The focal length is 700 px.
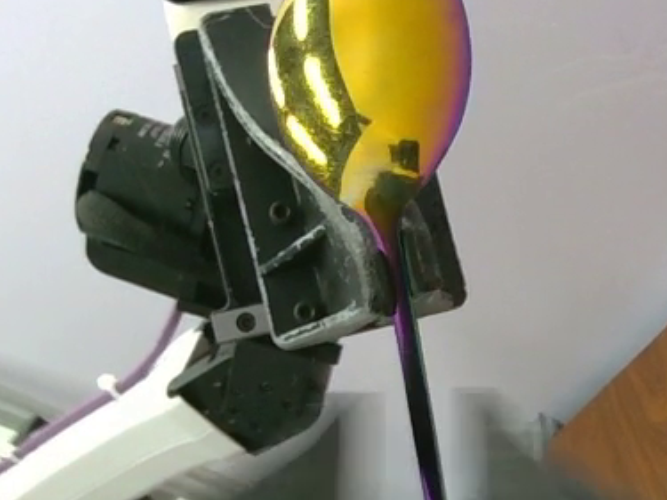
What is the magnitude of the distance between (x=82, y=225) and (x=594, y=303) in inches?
20.12

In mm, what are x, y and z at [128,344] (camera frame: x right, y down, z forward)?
(-220, 104, 785)

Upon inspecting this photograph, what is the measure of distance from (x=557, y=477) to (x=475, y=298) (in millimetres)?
607

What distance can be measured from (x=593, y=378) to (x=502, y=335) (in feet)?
0.371

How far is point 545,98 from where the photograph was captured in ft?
1.874

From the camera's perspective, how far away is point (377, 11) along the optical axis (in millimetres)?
138

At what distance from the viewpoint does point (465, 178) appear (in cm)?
62.0

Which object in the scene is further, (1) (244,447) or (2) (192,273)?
(1) (244,447)

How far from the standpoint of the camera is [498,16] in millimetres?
545

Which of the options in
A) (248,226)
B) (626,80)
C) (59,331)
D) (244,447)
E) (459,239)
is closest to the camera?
(248,226)

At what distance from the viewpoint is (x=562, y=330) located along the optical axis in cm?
68.7

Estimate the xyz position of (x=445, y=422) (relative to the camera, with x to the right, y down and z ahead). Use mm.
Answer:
(128, 197, 779)

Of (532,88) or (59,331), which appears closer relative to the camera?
(532,88)

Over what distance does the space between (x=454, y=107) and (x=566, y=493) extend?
8.4 centimetres

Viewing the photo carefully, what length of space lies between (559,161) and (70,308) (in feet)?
1.723

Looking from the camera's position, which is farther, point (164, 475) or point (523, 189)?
point (523, 189)

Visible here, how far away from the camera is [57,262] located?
743mm

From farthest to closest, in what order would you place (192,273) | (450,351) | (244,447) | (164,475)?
(450,351)
(164,475)
(244,447)
(192,273)

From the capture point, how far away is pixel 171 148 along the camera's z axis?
0.948 ft

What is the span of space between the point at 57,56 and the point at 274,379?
0.420m

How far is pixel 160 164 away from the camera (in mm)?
289

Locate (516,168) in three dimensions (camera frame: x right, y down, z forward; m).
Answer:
(0.160, -0.071, 0.606)

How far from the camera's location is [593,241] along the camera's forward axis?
2.067ft
